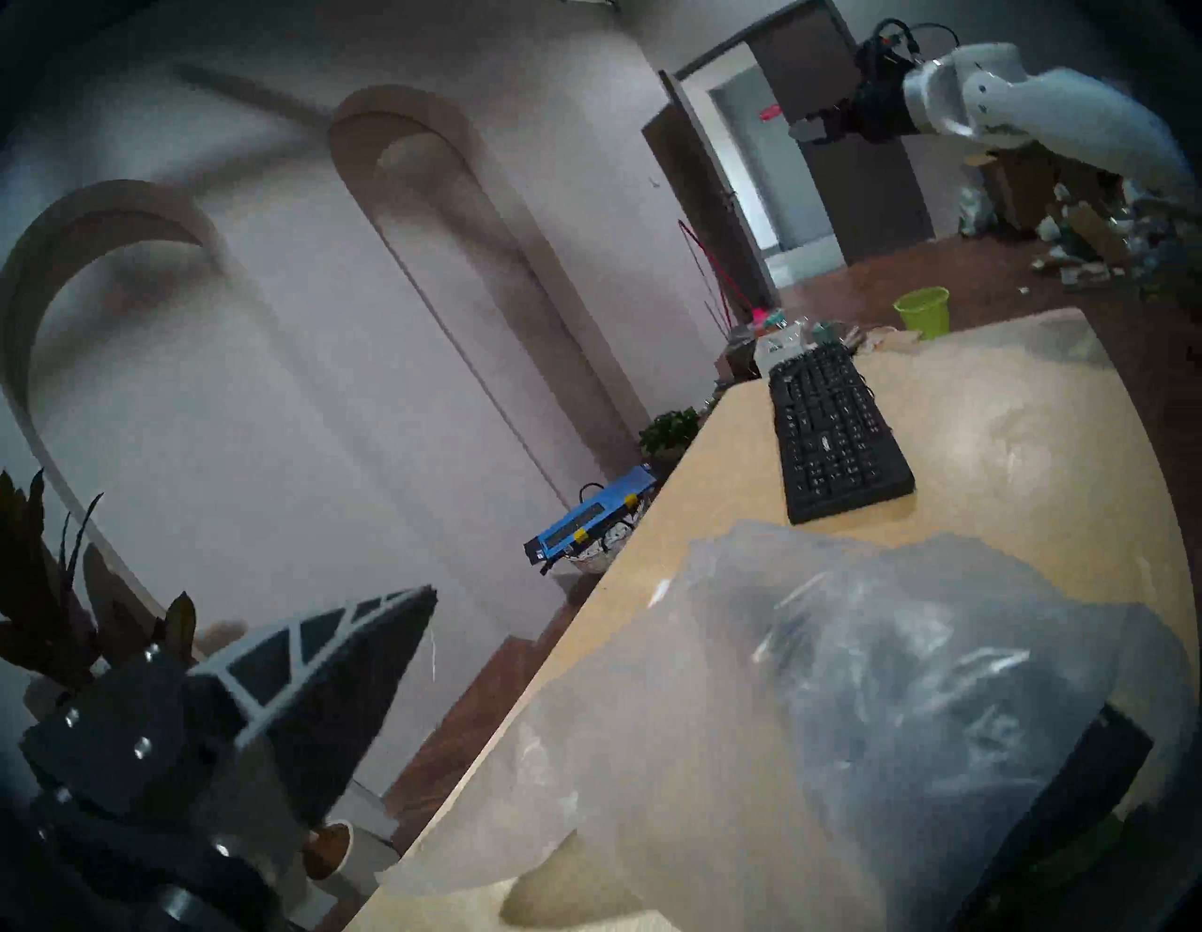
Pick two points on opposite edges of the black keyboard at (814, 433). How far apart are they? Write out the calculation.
Actual span ≈ 12.9 cm
Opposite edges: (778, 443), (881, 415)
Span in pixels = √((881 − 778)² + (443 − 415)²) = 107 px
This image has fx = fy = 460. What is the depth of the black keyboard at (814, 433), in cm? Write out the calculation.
Depth = focal length × actual span ÷ span in pixels = 460 × 12.9 ÷ 107 = 55.5 cm
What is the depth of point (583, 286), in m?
2.27
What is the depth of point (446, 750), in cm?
152.5
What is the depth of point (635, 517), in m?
1.55
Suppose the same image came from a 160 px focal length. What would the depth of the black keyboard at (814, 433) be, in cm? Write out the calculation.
Depth = focal length × actual span ÷ span in pixels = 160 × 12.9 ÷ 107 = 19.3 cm
